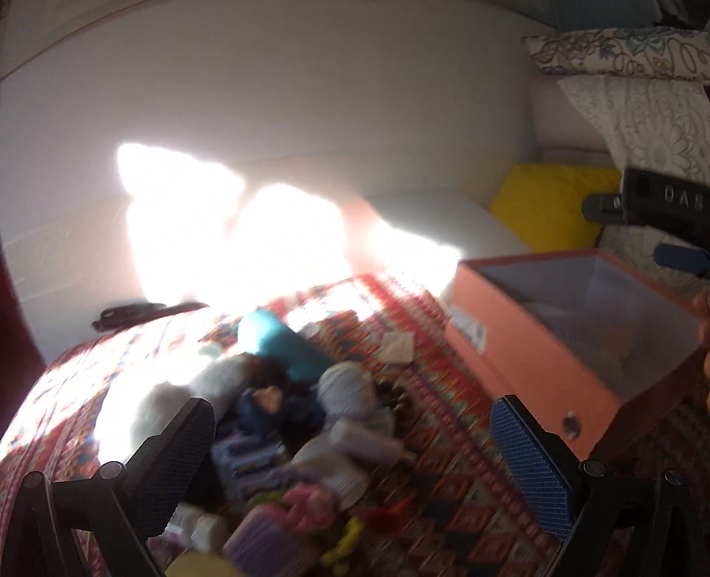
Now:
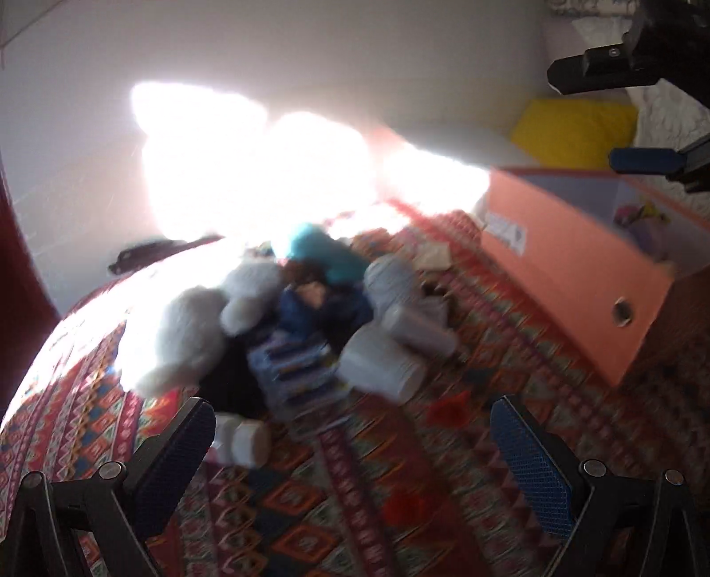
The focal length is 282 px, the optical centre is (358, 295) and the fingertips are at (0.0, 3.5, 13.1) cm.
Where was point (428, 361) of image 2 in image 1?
[371, 473]
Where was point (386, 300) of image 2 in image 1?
[337, 410]
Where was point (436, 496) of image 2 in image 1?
out of view
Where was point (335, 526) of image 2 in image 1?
out of view
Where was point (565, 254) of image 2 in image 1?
[520, 363]
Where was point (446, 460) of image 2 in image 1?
[380, 562]
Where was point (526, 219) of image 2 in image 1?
[486, 319]
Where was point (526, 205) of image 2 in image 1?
[487, 305]
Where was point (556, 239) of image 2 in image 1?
[513, 345]
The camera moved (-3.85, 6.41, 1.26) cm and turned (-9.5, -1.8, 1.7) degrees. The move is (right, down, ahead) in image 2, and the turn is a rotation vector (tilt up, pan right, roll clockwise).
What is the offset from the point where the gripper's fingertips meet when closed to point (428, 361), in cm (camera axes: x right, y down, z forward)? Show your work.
In image 1: (371, 473)
Lens distortion: too large to triangulate
Depth: about 26.3 cm
Right of the camera: about 6.8 cm
Down from the camera: about 6.4 cm
Offset = (right, down, depth) - fingertips = (6.8, 6.4, 26.3) - (0.0, 3.5, 13.1) = (6.8, 2.9, 13.2) cm
Between the fingers? no
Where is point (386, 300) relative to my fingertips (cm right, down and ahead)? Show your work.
In image 1: (337, 410)
Lens distortion: too large to triangulate
Depth: about 28.1 cm
Right of the camera = (x - centre x) * depth / focal length = (386 - 358) * 28.1 / 282 = 2.8 cm
Down from the camera = (y - centre y) * depth / focal length = (300 - 295) * 28.1 / 282 = 0.5 cm
Offset = (right, down, depth) - fingertips = (2.8, 0.5, 28.1) - (0.0, 3.5, 13.1) = (2.8, -3.0, 15.0) cm
Between the fingers? no
